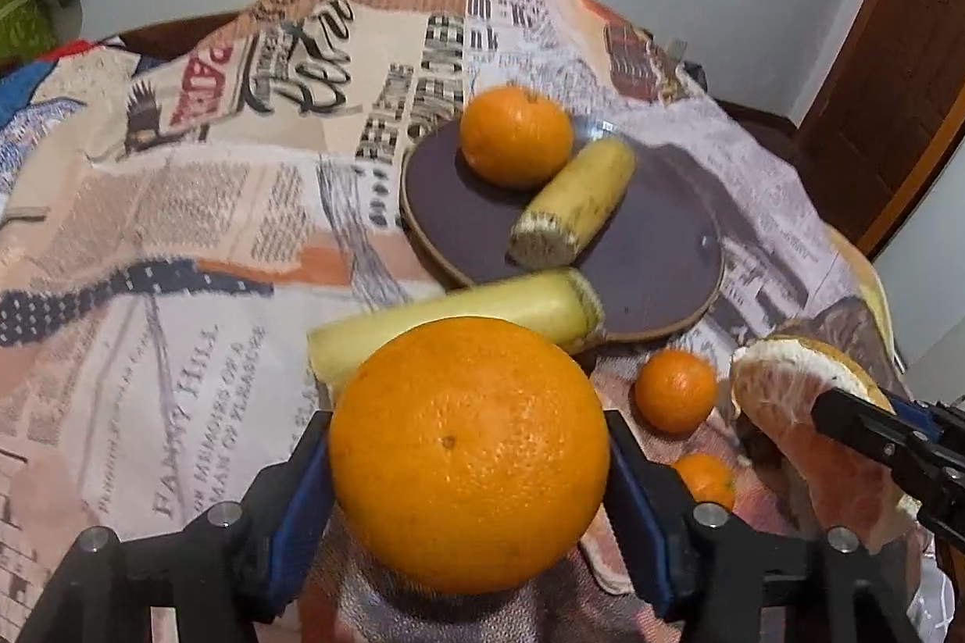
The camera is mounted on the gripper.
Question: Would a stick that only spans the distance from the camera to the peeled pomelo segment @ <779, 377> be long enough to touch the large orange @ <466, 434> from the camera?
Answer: yes

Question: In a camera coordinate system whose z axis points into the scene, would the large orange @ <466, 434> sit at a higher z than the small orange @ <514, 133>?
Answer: no

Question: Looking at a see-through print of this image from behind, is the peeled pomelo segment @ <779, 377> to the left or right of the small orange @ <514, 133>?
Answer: left

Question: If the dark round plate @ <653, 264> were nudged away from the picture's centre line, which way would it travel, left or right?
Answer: right

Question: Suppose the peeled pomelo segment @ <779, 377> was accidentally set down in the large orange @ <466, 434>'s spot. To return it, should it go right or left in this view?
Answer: right

